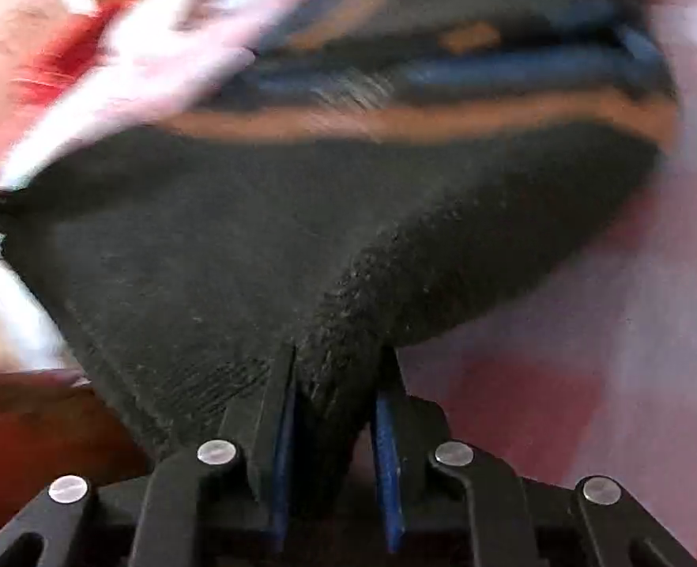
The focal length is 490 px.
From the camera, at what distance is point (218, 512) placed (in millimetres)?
70

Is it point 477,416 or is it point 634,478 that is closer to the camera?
point 634,478

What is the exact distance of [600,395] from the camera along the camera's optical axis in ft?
0.510

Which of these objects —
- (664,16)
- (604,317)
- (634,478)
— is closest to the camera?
(634,478)

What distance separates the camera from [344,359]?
0.356ft

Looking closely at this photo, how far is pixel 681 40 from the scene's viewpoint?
233mm

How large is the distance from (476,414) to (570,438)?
37 millimetres

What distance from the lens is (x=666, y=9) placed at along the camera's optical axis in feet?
0.842

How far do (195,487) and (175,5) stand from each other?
1.593 metres

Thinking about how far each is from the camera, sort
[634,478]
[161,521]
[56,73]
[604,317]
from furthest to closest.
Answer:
[56,73] > [604,317] > [634,478] > [161,521]

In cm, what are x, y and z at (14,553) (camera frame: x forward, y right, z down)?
(5.2, -4.8, 4.2)

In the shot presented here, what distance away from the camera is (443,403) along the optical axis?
0.181m

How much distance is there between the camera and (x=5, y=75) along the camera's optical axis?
291.0 centimetres

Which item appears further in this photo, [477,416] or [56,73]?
[56,73]

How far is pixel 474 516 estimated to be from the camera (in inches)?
2.57

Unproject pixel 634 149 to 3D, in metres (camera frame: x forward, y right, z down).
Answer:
(0.172, 0.119, -0.052)

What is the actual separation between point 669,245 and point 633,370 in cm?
5.9

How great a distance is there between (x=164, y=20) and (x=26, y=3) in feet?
9.441

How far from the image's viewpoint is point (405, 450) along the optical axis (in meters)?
0.083

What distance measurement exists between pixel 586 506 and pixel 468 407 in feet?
0.359

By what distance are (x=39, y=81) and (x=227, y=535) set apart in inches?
108.14

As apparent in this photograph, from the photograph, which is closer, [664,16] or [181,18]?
[664,16]

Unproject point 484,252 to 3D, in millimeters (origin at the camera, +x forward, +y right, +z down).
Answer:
(142, 40, -9)
